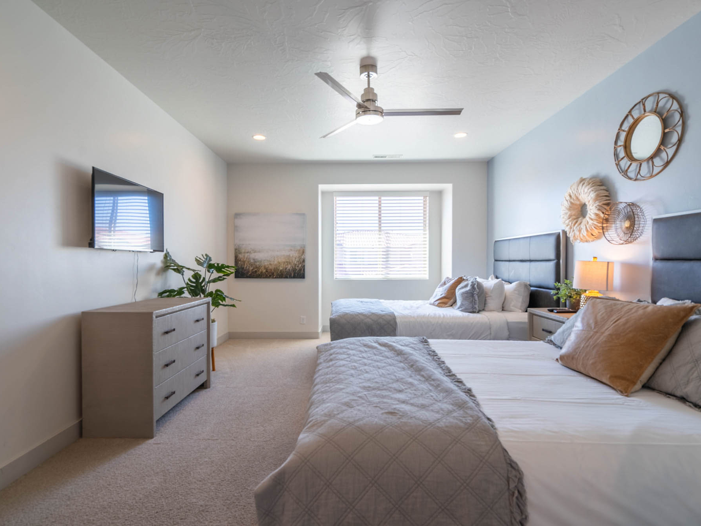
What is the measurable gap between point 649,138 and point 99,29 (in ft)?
12.1

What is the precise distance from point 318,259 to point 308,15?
363cm

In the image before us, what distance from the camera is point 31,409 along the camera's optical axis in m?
1.97

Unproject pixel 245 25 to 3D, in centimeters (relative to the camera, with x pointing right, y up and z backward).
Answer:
(-65, 146, -217)

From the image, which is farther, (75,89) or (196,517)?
(75,89)

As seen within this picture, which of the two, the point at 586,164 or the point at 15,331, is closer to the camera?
the point at 15,331

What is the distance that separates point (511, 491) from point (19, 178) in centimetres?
269

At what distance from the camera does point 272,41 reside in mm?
2343

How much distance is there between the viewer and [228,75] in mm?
2741

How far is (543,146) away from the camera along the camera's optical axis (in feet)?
12.6

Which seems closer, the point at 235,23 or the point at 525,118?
the point at 235,23

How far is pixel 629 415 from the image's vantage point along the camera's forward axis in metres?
1.36

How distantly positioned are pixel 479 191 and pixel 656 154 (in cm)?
290

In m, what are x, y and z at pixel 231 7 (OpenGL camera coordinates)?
(-0.68, 1.46, -2.02)

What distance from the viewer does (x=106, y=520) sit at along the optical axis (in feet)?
5.17

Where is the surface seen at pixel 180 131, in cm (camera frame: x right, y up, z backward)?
(-182, 140, -375)

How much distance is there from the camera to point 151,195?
3.02 m

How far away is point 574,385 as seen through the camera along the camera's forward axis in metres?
1.66

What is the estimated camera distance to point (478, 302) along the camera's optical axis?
3826 millimetres

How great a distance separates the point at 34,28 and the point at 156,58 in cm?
67

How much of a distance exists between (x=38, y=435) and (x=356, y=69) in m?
3.15

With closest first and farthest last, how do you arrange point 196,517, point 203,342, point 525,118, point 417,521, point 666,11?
point 417,521, point 196,517, point 666,11, point 203,342, point 525,118

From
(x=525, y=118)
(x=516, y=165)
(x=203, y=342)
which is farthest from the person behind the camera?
(x=516, y=165)
